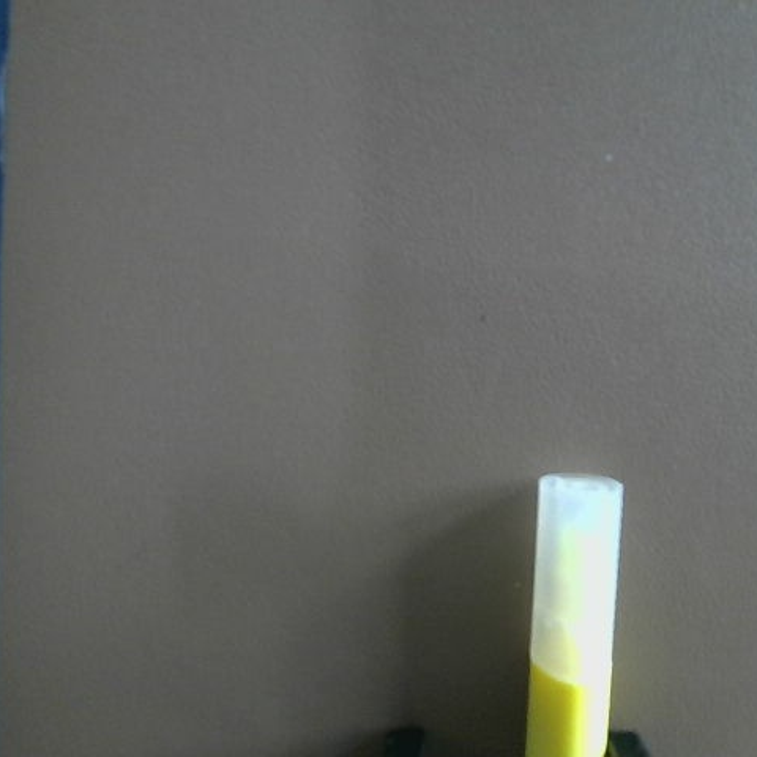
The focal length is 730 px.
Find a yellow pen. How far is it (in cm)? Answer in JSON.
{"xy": [576, 631], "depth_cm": 13.3}
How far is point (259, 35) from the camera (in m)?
0.133
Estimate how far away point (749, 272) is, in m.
0.140
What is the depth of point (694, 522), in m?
0.145
